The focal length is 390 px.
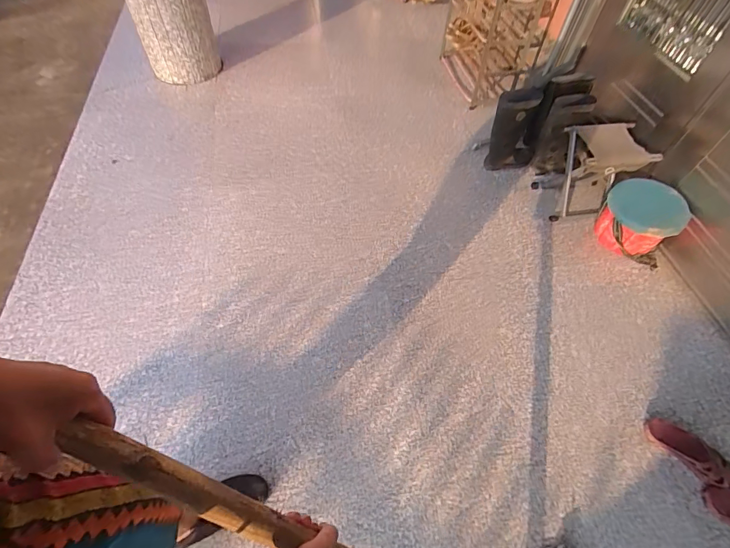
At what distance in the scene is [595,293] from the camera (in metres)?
1.385

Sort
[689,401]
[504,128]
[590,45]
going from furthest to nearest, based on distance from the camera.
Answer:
[590,45] → [504,128] → [689,401]

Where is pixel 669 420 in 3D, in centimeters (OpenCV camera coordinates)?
(88.4, 42.4, 111.8)

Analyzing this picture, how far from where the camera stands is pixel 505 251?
1468 mm

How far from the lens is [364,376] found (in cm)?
113.6

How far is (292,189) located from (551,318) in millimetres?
1111

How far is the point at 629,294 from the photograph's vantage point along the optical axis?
1.391 m

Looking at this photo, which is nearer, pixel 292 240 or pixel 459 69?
pixel 292 240

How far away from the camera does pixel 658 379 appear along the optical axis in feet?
3.924

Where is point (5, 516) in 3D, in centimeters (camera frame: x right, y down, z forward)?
(-38.0, 25.6, 40.7)

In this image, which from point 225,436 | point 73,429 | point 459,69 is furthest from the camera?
point 459,69

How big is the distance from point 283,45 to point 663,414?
2.588m

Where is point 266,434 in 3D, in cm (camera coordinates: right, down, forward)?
(-26.5, 42.8, 103.2)

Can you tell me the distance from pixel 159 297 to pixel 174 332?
15.8cm

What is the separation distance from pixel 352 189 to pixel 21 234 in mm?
1345

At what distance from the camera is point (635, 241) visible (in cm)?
141.1

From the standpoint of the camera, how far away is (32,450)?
29.1 centimetres

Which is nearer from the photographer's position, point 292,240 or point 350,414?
point 350,414

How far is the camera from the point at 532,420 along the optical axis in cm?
109.6

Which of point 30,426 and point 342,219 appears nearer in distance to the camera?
point 30,426

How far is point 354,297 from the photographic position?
4.283ft

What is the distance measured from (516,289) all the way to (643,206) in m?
0.571

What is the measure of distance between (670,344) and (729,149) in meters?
0.681
